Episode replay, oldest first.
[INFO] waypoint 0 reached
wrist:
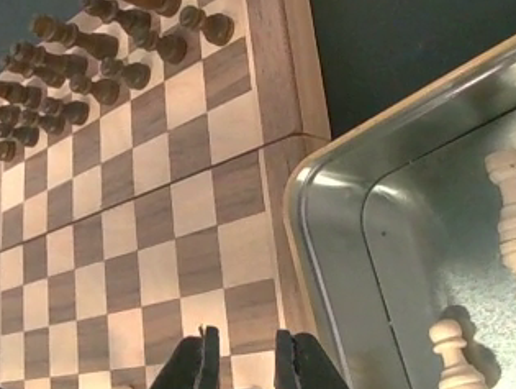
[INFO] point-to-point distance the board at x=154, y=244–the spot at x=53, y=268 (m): 0.099
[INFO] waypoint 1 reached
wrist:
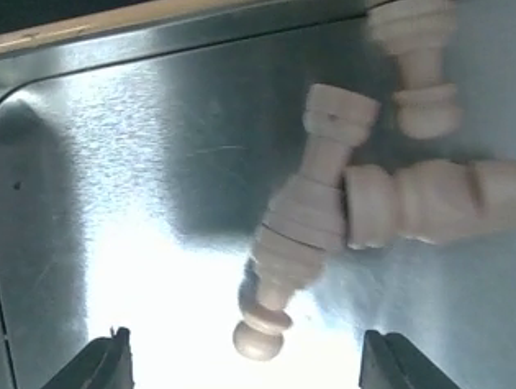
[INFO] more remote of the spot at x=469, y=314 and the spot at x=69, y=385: spot at x=469, y=314
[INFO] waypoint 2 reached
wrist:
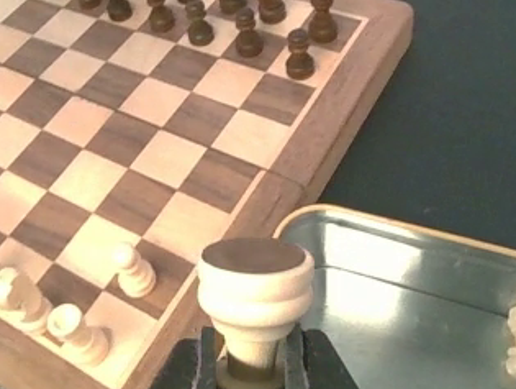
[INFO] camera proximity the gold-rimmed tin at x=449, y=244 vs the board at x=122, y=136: gold-rimmed tin
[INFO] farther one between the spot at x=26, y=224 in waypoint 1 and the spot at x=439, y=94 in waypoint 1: spot at x=26, y=224 in waypoint 1
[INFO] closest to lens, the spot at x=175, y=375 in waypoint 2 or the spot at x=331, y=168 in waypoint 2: spot at x=175, y=375 in waypoint 2
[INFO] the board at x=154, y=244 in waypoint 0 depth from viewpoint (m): 0.334
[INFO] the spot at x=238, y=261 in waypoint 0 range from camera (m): 0.294
